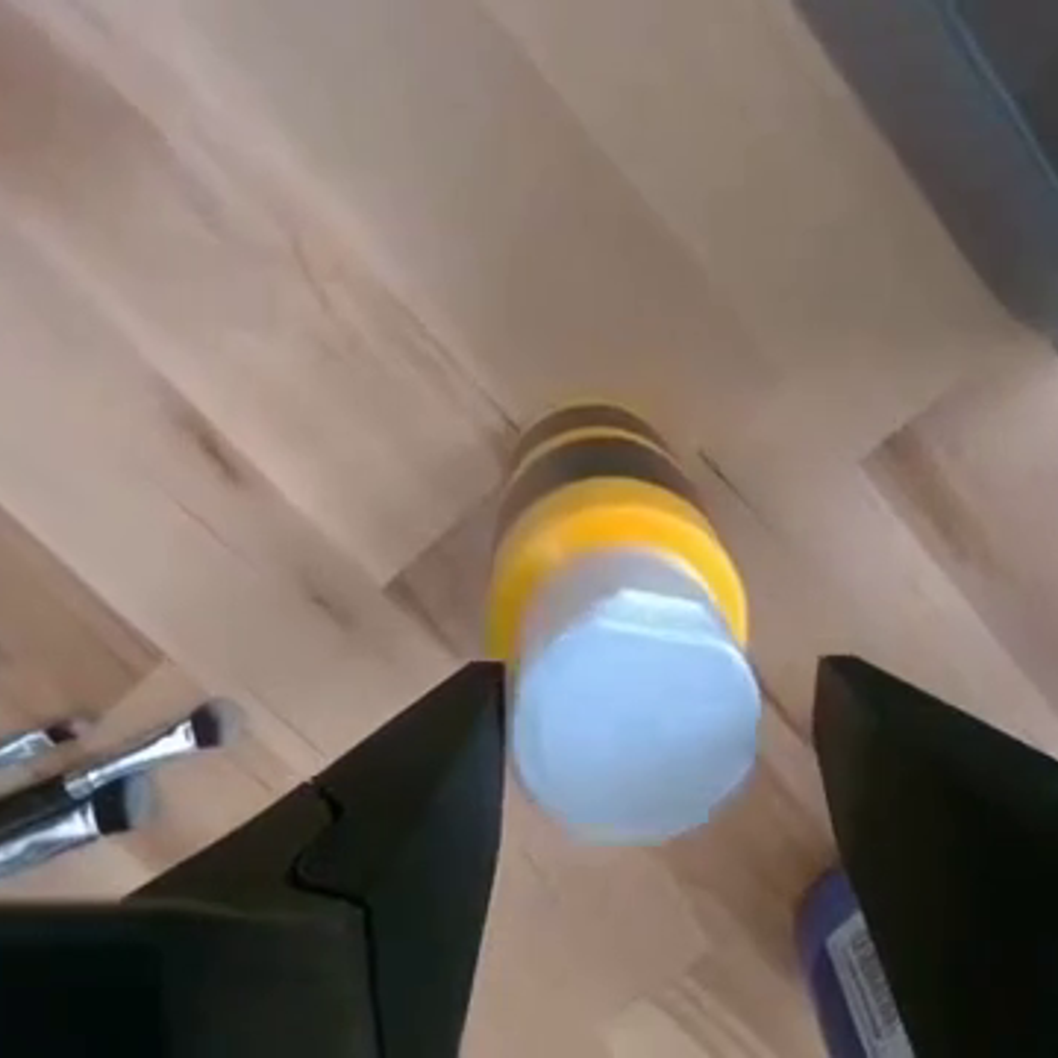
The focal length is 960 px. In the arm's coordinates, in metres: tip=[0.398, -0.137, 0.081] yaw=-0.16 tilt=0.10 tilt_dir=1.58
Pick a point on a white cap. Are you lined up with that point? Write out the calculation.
White cap: at (627, 692)
Going straight down, the gripper lands at: (679, 691)
Gap right in the picture ~ -0.006 m
Gap up in the picture ~ 0.004 m
Picture right, in the arm's axes = (cos(yaw), sin(yaw)) = (cos(-0.16), sin(-0.16)) = (0.987, -0.159)
Picture up, in the arm's axes = (-sin(yaw), cos(yaw)) = (0.159, 0.987)
Move = gap right * picture right + gap up * picture up = -0.006 * (0.987, -0.159) + 0.004 * (0.159, 0.987) = (-0.005, 0.005) m
New position = tip + move = (0.398, -0.137) + (-0.005, 0.005) = (0.393, -0.132) m
Distance to move = sqrt((-0.005)**2 + 0.005**2) = 0.007 m
Lined up (within 0.02 m)? 0.007 < 0.02, so yes
